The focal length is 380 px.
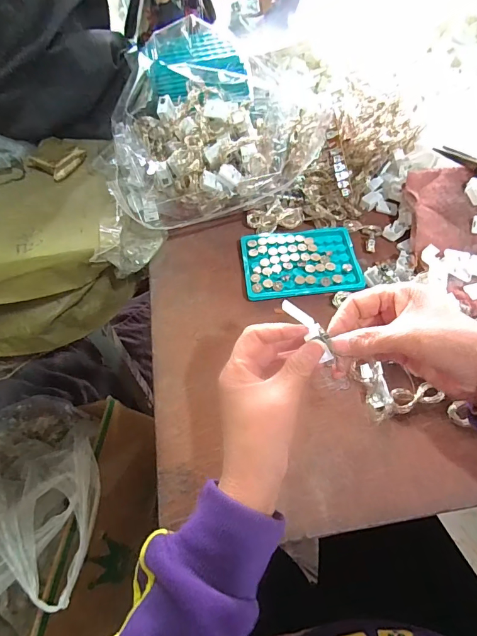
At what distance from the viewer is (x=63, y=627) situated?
0.474 meters

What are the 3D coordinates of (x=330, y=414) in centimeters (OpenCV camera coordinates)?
(8.5, 8.9, 35.6)

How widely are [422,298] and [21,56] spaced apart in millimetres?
527

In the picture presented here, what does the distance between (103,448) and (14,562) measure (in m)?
0.169

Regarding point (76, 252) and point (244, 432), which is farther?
point (76, 252)

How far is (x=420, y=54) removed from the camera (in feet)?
2.113

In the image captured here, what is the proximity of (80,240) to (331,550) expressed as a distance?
0.507m

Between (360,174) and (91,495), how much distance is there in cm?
53.0

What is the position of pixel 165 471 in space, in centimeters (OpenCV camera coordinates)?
(-6.3, 13.4, 33.5)

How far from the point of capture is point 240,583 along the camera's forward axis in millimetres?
247

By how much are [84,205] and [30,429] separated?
0.417 m

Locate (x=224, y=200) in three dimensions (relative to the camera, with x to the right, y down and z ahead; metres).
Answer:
(-0.018, -0.154, 0.504)

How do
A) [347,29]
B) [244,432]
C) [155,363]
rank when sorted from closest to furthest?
[244,432], [155,363], [347,29]

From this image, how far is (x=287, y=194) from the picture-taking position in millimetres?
503

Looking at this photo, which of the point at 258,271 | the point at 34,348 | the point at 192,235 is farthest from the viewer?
the point at 34,348

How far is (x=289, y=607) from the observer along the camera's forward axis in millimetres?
471

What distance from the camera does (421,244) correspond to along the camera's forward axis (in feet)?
1.449

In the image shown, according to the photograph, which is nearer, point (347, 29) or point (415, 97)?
point (415, 97)

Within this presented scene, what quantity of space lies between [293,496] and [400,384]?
14.7 cm

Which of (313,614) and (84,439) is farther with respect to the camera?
(84,439)

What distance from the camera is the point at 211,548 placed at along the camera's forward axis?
24.4cm

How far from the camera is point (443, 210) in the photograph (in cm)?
44.8

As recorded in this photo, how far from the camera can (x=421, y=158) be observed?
0.518 metres
